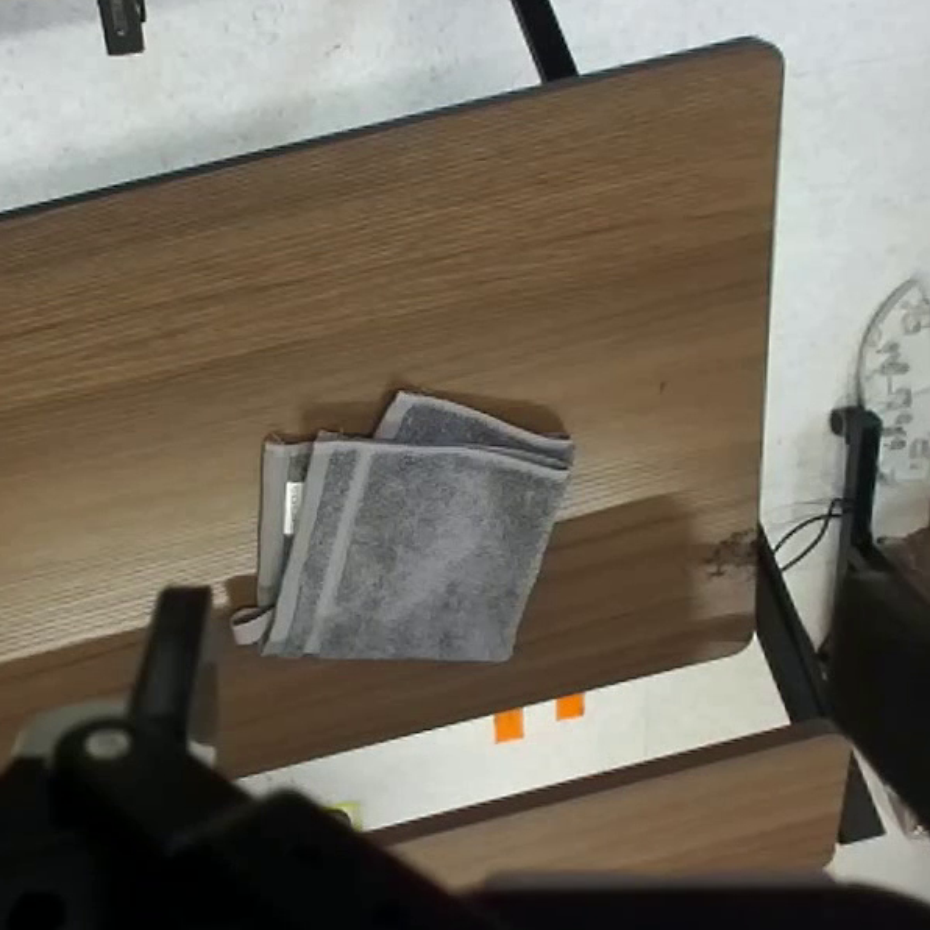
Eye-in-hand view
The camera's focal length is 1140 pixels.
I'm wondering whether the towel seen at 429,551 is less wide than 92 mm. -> nope
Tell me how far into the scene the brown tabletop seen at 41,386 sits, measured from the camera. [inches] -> 25.7
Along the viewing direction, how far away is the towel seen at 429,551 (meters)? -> 0.758
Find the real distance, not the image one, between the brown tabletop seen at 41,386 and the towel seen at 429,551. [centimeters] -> 27.1
